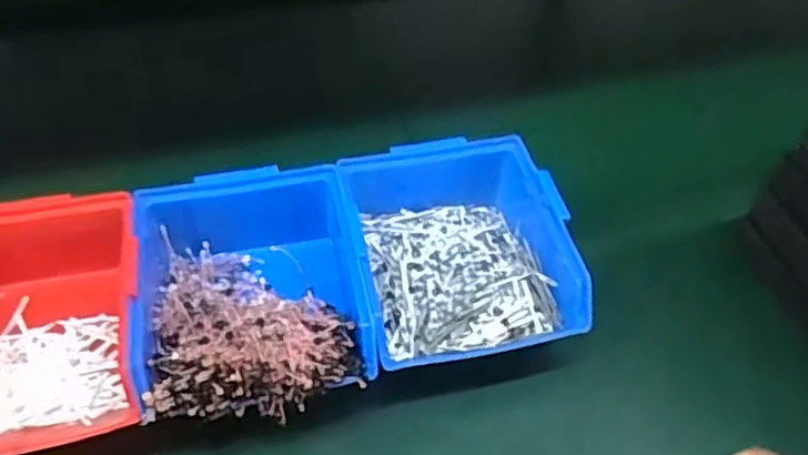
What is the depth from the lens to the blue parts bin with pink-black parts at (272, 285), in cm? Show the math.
Edges: (269, 166), (269, 417)
Real span across the line of sight ≈ 14.6 cm
Apparent span = 417 - 166 = 251 px
Focal length ≈ 740 px
Depth = focal length × real span / apparent span = 740 × 14.6 / 251 = 43.0 cm
